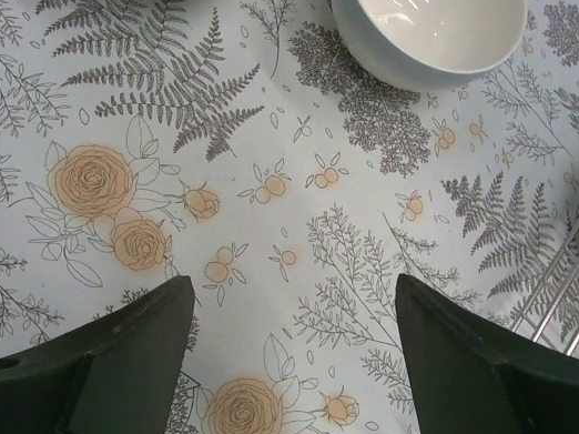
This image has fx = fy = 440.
The distance from the camera to pixel [244, 98] comes out to 26.3 centimeters.
The distance from the camera to pixel [3, 224] is 21.4 centimeters.
From where the picture was taken, pixel [87, 120] is about 23.5 centimeters away.
Depth comparison of pixel [68, 401] and pixel [320, 192]: the farther is pixel [320, 192].
The distance between the lens and pixel [385, 192] is 27.8 centimeters.
The 3D distance between pixel [87, 120] and pixel [244, 98] comes to 8.8 centimeters.
